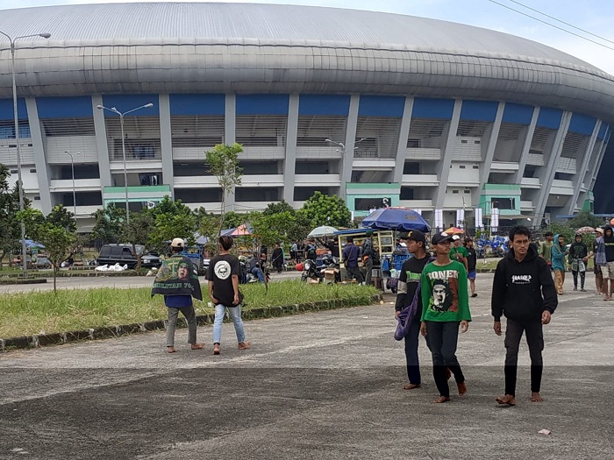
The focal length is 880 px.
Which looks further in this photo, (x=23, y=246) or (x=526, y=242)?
(x=23, y=246)

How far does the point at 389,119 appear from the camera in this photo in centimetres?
6875

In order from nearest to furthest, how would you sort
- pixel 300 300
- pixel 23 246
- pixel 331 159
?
pixel 300 300
pixel 23 246
pixel 331 159

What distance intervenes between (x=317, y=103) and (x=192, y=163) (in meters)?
10.9

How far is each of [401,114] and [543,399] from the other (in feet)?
200

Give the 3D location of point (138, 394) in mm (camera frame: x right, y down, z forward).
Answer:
(-1491, 1456, 7746)

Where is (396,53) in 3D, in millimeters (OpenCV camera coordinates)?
(6443, -12634, 62875)

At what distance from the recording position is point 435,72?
6412cm

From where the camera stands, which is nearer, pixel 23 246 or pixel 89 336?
pixel 89 336

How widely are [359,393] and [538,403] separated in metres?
1.53

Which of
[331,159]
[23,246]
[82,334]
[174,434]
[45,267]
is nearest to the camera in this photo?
[174,434]

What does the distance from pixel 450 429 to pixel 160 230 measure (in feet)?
58.8

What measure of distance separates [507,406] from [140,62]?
183 feet

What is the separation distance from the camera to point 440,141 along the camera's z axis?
71250 mm

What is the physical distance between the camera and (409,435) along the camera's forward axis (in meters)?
6.06

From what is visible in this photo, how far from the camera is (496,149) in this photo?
252ft

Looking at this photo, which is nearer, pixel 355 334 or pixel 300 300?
pixel 355 334

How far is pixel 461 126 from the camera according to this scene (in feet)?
236

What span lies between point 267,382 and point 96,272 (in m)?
31.7

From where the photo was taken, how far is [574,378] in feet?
27.4

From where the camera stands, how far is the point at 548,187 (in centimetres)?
7725

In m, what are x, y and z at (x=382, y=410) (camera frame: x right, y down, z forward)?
(0.60, 1.43, 6.95)

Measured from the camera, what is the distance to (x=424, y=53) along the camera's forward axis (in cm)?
6378
